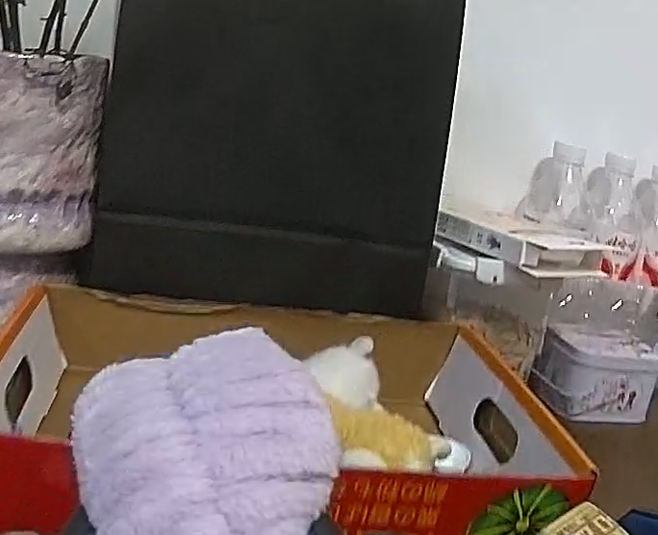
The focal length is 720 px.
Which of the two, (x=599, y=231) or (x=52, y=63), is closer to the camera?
(x=52, y=63)

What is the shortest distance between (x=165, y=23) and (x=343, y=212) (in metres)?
0.189

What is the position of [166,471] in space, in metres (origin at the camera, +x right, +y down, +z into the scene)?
(-0.028, 0.035, 0.118)

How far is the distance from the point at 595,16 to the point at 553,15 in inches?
1.93

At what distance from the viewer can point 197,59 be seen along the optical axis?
1.620ft

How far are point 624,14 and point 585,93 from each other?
9.7 centimetres

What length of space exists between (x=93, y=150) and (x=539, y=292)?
372mm

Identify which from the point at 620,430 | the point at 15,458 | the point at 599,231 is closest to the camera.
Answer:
the point at 15,458

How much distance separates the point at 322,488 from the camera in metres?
0.127

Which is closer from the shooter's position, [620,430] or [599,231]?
[620,430]

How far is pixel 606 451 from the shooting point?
21.36 inches

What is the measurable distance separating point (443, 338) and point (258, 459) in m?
0.446

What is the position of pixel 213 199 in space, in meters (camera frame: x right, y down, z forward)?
(-0.084, -0.050, 0.518)

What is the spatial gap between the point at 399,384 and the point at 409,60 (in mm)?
247

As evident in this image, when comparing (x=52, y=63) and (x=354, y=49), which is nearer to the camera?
(x=52, y=63)

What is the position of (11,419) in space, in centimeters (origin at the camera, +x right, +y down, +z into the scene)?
(-17.9, 8.5, 37.2)

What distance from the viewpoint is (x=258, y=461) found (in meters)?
0.122

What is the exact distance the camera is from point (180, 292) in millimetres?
524

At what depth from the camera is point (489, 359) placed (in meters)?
0.501

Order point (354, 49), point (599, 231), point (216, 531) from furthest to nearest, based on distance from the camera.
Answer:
point (599, 231) → point (354, 49) → point (216, 531)

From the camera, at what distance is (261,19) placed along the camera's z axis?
0.496 m

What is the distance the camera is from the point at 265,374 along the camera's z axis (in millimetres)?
138

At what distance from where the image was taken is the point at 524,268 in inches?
21.00
